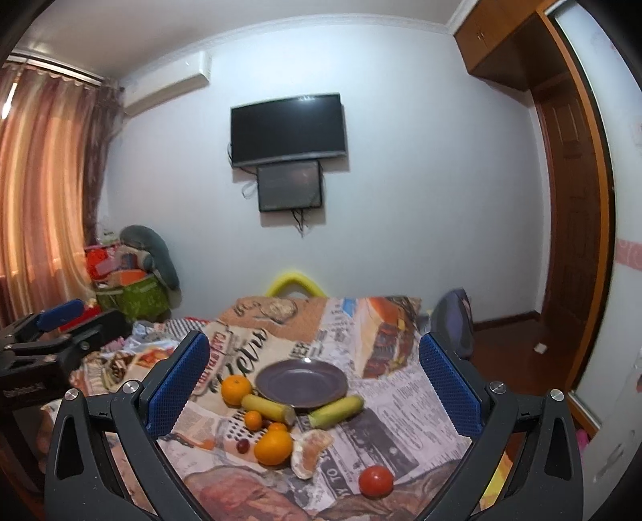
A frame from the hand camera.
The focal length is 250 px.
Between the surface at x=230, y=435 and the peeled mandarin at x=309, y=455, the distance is 0.14 m.
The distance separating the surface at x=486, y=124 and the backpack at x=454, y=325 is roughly 1.48 m.
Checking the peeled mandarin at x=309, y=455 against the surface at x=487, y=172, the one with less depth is the peeled mandarin at x=309, y=455.
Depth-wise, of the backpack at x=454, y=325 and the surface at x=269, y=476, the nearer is the surface at x=269, y=476.
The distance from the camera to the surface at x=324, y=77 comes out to 1.33 m.
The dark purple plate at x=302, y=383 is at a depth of 0.50 m.
